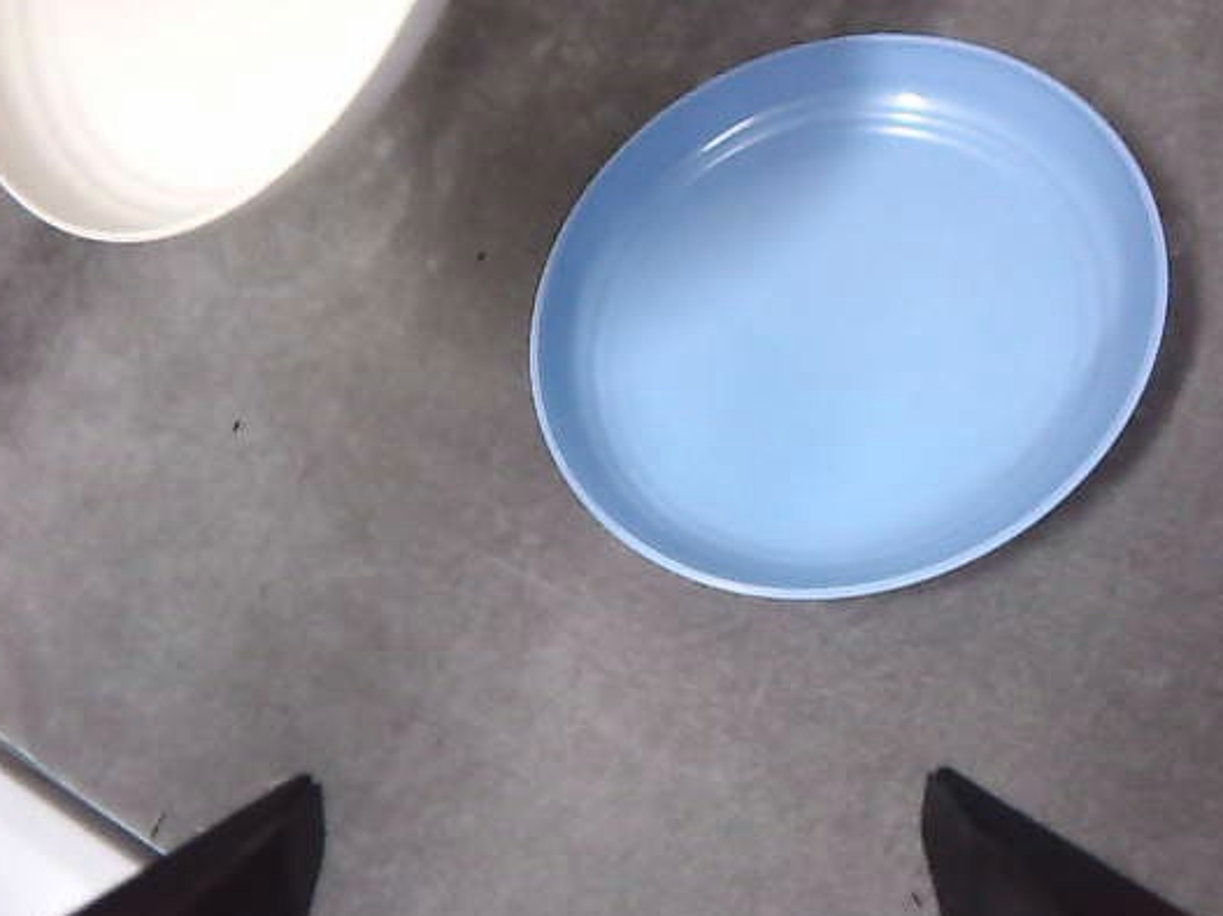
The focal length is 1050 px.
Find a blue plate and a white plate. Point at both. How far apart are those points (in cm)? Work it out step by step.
Blue plate: pixel (852, 317), depth ≈ 35.4 cm
White plate: pixel (163, 108), depth ≈ 33.6 cm
Gap across the image ≈ 23.2 cm
Depth gap = 35.4 - 33.6 = 1.8 cm
Distance = √(gap across the image² + depth gap²) = √(23.2² + 1.8²) = 23.3 cm
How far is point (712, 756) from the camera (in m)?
0.327
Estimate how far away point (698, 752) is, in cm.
32.9
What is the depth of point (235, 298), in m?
0.451
